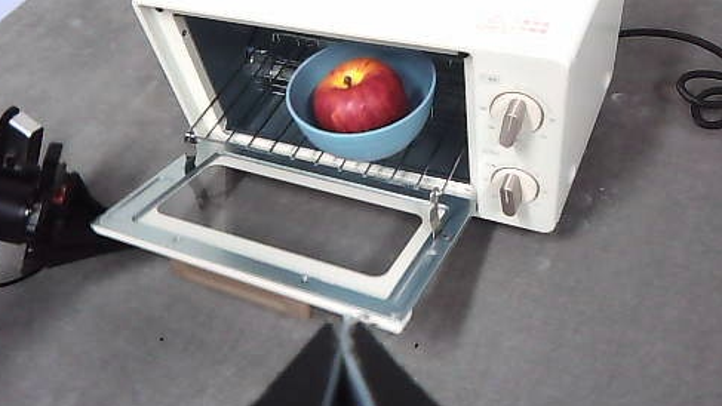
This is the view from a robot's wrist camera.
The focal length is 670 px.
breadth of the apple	7.7 cm.
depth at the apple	53.0 cm.
